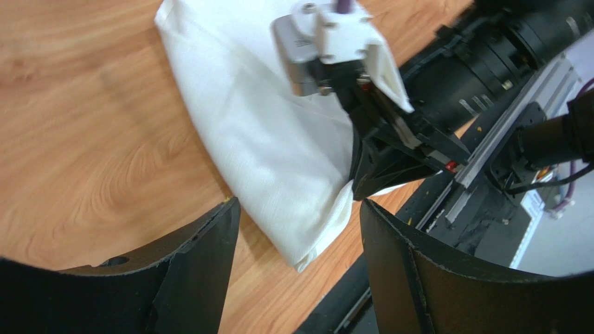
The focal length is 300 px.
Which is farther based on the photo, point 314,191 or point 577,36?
point 314,191

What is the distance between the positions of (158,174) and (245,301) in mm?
119

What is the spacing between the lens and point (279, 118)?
27.3 cm

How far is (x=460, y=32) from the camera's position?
0.567 ft

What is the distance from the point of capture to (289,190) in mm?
252

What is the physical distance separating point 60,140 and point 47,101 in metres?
0.029

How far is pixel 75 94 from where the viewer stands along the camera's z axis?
216mm

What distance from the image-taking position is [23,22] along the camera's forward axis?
21.3cm

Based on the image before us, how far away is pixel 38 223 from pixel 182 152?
10.1cm

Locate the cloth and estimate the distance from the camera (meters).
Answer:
(264, 138), 0.260 meters

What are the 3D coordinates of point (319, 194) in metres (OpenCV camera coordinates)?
(0.016, 0.021, 0.263)

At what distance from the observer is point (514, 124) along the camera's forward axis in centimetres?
44.2

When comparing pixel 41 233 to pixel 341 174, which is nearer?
pixel 41 233

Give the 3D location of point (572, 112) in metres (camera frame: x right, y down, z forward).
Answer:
(0.327, -0.069, 0.359)

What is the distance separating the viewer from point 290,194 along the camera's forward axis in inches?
9.87

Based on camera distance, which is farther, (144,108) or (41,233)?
(144,108)

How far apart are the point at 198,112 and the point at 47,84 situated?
0.337ft

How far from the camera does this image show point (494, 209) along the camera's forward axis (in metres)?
0.381
